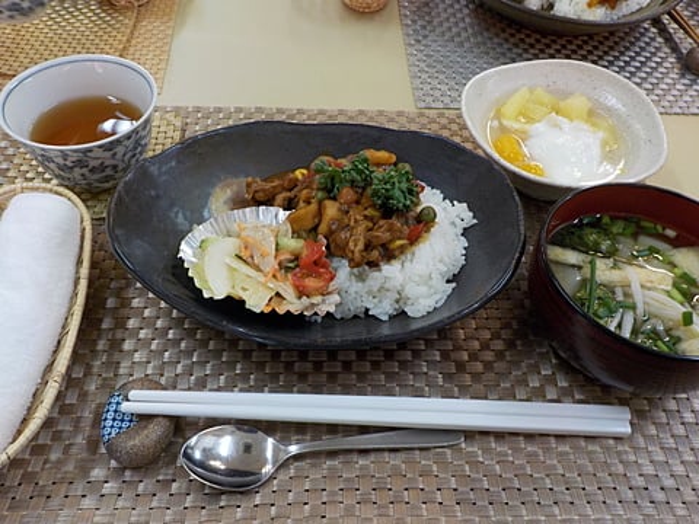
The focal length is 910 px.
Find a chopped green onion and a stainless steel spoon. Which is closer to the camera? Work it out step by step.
Chopped green onion: pixel (591, 286), depth ≈ 45.6 cm
Stainless steel spoon: pixel (267, 454), depth ≈ 41.4 cm
Compare the depths: 41.4 < 45.6
Closer: stainless steel spoon
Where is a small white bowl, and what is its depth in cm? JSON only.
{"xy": [567, 83], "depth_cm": 58.9}
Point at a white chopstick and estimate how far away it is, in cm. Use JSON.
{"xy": [388, 412], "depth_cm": 42.2}
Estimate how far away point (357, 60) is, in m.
0.656
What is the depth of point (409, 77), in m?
0.640
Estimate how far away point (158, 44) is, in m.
0.649
